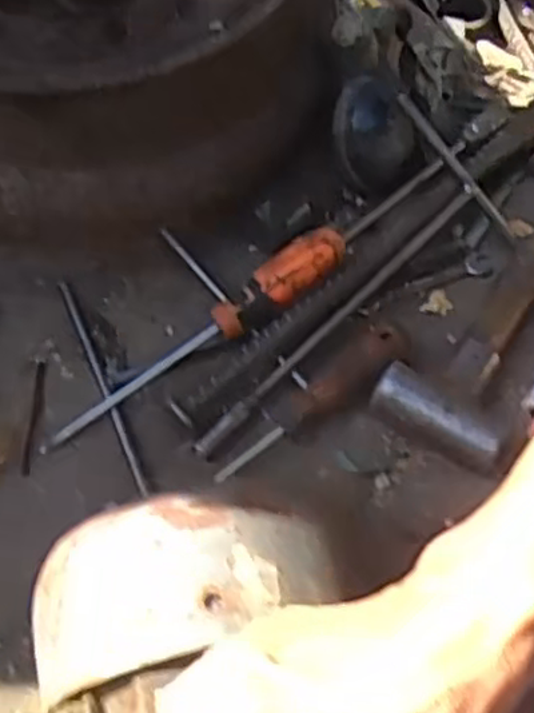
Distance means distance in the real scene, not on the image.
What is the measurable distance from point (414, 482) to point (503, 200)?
0.276 m

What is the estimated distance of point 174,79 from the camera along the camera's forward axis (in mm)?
559

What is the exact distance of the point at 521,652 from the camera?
0.879 feet

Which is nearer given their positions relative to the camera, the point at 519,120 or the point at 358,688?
the point at 358,688

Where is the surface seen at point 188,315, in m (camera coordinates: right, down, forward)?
(-0.058, -0.030, 0.630)

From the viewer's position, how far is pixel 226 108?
1.988ft

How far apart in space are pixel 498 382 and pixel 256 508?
1.011ft

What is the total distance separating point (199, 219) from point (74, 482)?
22.1 centimetres

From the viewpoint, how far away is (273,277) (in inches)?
23.56

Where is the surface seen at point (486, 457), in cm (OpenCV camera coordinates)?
(14.4, 6.6, 56.9)

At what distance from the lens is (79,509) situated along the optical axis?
1.833ft

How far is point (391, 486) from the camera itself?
58.3cm

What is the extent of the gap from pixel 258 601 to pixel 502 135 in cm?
49.1

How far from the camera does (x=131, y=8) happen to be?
66.4 centimetres

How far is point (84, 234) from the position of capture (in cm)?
62.5

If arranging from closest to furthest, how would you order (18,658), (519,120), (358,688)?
(358,688) < (18,658) < (519,120)

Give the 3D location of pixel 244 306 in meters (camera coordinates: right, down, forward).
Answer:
(-0.016, -0.035, 0.603)

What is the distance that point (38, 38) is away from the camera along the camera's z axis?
0.632 m

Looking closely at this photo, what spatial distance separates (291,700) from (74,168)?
43.2 cm

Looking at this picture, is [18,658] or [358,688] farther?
[18,658]

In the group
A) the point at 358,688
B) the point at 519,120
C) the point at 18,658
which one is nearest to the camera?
the point at 358,688

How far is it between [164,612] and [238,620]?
3.1 centimetres
